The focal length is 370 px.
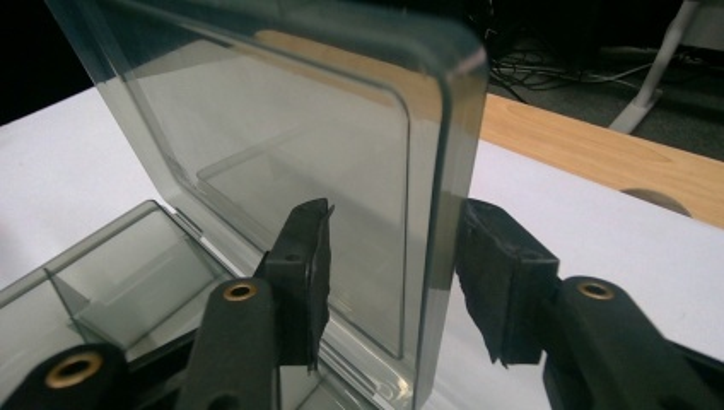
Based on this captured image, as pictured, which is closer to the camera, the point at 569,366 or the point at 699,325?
the point at 569,366

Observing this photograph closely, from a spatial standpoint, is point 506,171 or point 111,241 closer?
point 111,241

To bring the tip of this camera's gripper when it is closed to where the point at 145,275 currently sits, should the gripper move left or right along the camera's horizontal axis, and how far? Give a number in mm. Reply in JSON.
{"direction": "left", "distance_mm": 122}

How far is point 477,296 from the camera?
0.09 meters

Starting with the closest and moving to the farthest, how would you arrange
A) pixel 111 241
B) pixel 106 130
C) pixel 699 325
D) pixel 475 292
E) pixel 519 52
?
1. pixel 475 292
2. pixel 699 325
3. pixel 111 241
4. pixel 106 130
5. pixel 519 52

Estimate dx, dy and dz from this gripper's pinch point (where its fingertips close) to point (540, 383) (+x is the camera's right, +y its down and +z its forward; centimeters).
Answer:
(7.6, 7.8, 6.2)

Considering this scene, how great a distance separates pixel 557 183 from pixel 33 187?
0.43 metres

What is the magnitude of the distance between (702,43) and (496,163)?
141.5cm

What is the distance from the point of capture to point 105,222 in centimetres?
28.1

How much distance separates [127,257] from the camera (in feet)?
0.69

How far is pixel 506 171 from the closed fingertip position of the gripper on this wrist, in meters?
0.19

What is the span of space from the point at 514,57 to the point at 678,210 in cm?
172.0

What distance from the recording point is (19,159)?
1.150 ft

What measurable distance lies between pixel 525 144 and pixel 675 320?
0.573ft

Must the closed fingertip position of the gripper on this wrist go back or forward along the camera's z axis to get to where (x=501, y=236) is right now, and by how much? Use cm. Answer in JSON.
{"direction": "back", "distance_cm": 3.5}

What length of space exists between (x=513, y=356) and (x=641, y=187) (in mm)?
271

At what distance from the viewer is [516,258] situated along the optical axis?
7.0 cm

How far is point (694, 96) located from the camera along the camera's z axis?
4.536 feet

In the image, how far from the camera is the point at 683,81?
4.791 ft

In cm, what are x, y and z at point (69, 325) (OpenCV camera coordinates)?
(-13.8, 5.7, 17.4)

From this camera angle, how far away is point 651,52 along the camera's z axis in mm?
1543

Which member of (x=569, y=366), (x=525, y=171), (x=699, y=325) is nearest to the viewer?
(x=569, y=366)

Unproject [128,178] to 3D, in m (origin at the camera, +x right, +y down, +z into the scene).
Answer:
(-0.199, -0.023, 0.315)

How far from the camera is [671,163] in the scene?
0.29m

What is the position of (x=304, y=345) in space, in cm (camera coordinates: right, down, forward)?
(-1.1, 2.7, 7.2)

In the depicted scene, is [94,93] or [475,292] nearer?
[475,292]

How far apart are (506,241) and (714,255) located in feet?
0.72
